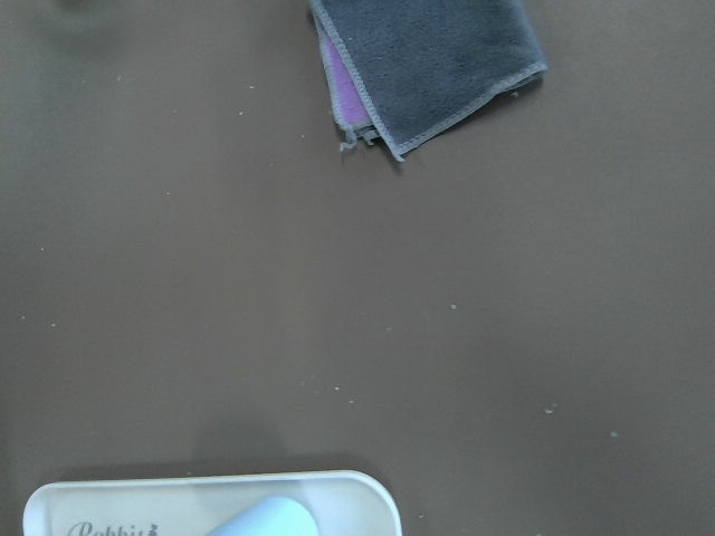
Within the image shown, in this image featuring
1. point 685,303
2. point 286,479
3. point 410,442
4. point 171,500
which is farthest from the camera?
point 171,500

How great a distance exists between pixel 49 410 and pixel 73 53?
28.7cm

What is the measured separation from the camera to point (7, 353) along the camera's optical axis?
0.43 metres

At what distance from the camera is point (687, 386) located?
0.29 meters

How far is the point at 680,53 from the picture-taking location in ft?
0.96

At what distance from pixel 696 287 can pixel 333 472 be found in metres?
0.25

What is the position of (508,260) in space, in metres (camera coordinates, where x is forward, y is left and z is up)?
(0.318, -0.092, 0.003)

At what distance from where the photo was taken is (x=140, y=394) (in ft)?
1.29

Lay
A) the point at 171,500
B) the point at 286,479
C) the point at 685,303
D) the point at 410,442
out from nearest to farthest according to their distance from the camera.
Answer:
1. the point at 685,303
2. the point at 410,442
3. the point at 286,479
4. the point at 171,500

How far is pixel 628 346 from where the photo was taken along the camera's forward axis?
299 mm

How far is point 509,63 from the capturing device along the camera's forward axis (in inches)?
12.10

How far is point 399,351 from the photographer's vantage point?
337mm

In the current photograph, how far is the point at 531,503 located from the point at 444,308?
12.9 cm

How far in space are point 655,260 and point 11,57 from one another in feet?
1.66

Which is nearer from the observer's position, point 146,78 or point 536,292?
point 536,292

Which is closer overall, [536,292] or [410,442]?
[536,292]

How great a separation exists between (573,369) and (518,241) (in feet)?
0.27

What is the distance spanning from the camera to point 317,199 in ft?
1.16

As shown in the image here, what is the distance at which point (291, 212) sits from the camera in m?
0.36

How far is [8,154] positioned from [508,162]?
15.76 inches

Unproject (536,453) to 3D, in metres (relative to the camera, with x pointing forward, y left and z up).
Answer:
(0.313, -0.108, -0.114)

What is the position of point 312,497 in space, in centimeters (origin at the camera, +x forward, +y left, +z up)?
(35.2, 3.2, -15.7)
